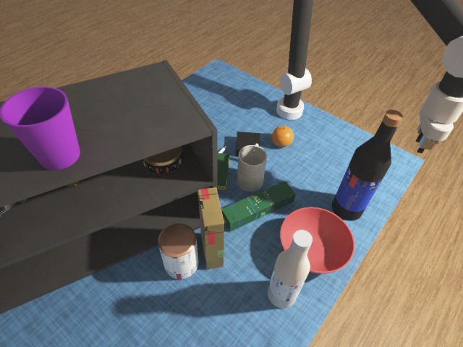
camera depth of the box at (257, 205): 81.2 cm
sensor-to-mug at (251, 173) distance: 82.7 cm
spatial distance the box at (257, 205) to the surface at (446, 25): 49.7 cm
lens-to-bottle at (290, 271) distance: 58.0 cm
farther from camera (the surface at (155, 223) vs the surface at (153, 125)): the surface at (155, 223)
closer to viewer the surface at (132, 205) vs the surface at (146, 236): the surface at (132, 205)
